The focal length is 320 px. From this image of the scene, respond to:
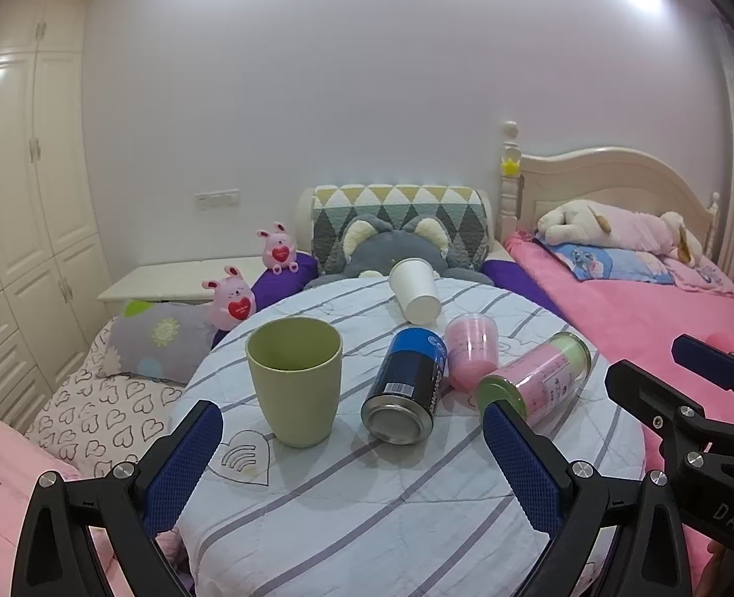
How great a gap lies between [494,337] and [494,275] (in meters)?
0.70

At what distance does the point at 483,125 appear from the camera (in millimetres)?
1089

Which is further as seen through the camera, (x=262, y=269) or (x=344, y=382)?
(x=262, y=269)

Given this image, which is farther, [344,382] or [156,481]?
[344,382]

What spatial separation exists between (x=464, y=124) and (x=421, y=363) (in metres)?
1.17

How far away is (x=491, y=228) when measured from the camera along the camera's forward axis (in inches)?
44.24

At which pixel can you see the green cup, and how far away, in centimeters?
[296, 379], 21.5 centimeters

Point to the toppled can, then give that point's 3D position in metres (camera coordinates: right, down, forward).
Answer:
[405,384], at (0.033, 0.071, 0.255)

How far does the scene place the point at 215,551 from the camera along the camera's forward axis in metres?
0.16

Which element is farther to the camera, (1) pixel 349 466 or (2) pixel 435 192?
(2) pixel 435 192

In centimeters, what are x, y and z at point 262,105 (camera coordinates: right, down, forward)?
(-42.5, -81.9, 110.2)

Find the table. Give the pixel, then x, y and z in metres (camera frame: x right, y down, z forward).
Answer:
(383, 512), at (0.015, 0.164, 0.203)

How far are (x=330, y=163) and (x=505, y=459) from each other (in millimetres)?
1306

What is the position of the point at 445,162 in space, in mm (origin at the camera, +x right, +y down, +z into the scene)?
(327, -557, 1185)

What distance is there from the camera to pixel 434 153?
1171mm

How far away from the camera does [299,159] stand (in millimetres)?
1219

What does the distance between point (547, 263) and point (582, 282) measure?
170mm

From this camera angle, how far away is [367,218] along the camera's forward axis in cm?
108.1

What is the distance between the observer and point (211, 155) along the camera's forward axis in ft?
3.98

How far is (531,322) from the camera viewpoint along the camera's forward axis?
17.22 inches
